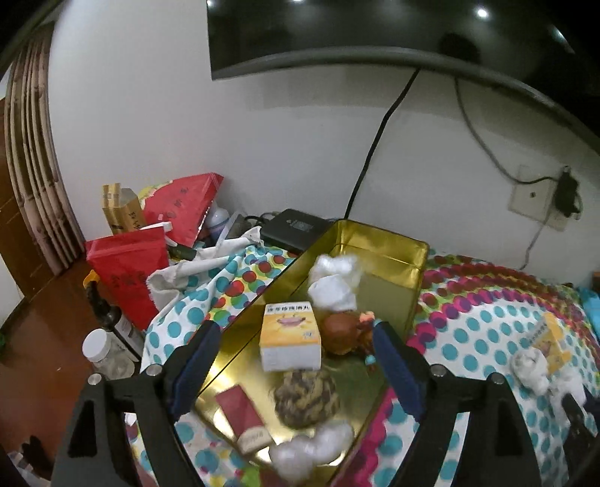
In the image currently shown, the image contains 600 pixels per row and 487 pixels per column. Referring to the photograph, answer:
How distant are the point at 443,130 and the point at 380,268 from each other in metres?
0.250

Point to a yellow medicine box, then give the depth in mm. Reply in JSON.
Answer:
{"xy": [291, 333], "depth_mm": 192}

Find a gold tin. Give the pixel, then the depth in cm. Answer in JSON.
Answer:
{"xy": [379, 247], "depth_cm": 35.5}

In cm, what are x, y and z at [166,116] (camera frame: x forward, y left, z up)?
(44.2, 33.5, 36.8)

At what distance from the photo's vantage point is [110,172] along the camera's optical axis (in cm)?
70.2

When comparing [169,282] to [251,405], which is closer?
[251,405]

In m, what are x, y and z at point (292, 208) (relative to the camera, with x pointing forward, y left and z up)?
(0.472, 0.007, 0.105)

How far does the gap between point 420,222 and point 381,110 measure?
208 mm

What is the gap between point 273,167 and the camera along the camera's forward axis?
43.4cm

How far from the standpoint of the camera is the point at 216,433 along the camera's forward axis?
134mm

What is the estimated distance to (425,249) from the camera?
0.971 feet

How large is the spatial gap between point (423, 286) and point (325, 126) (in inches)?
12.06

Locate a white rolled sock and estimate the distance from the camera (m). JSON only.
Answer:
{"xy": [332, 294], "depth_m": 0.235}

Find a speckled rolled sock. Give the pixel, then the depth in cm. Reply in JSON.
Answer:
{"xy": [306, 397], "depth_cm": 15.4}

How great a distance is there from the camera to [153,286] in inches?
11.87

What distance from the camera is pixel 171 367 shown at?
71 mm

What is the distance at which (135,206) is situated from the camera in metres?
0.350

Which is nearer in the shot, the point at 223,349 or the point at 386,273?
the point at 223,349

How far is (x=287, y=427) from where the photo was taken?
0.559 feet

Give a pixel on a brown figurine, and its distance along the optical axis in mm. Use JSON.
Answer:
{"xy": [343, 332], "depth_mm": 210}

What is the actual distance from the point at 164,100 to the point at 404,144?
0.565m

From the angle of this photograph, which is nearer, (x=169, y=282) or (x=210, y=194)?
(x=169, y=282)
